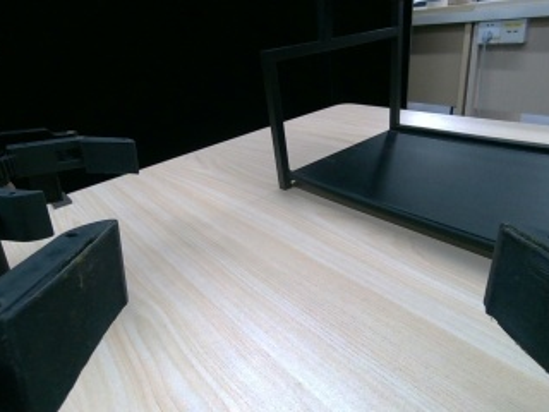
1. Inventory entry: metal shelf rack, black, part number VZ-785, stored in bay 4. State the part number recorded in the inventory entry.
The part number is VZ-785.
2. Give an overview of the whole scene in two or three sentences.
A light wood-grain table holds a black rack with a thin frame and a flat base. Dark gripper parts reach in from the left and right edges. Behind the table is a black backdrop, with part of a room and a wall socket visible at the upper right.
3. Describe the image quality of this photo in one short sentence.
The photo is slightly soft and grainy, with a bright tabletop against a very dark background.
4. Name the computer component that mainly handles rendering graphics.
The graphics processing unit (GPU)
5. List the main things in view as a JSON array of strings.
["light wood-grain table", "black framed rack", "dark gripper fingers", "black backdrop", "white wall socket"]
6. How far off is the surface at 392,248 from whoever took this picture?
27.7 centimeters
